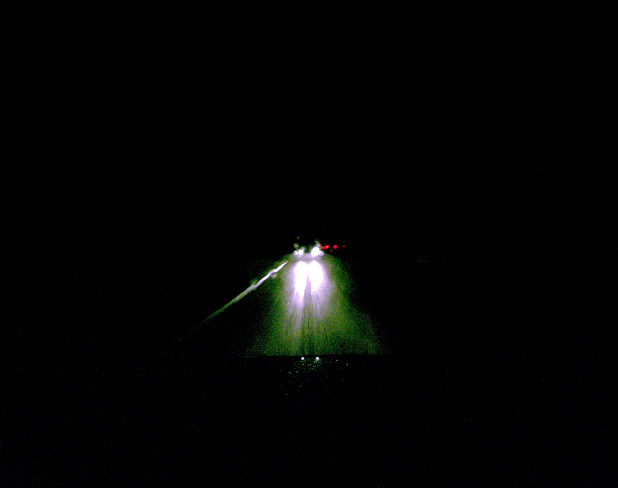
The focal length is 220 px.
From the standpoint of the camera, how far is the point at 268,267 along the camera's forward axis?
14.7 meters

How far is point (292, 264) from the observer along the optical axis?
18.5m

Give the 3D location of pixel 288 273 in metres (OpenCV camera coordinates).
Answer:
(-1.23, 1.58, 12.56)

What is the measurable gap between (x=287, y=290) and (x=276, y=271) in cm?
550

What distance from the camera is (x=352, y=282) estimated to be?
9225mm

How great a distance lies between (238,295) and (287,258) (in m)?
15.5

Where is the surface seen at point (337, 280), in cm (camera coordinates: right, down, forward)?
(123, 153, 974)

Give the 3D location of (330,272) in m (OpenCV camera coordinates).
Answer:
(1.15, 1.50, 12.35)

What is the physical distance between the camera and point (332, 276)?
10.9m

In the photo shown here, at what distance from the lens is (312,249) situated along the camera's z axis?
23.6 meters

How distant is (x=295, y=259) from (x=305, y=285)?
1585cm

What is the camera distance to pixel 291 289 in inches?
318

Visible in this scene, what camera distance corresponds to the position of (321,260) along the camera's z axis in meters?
21.1

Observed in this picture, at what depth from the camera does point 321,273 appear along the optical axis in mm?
12133

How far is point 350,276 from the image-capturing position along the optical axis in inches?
424
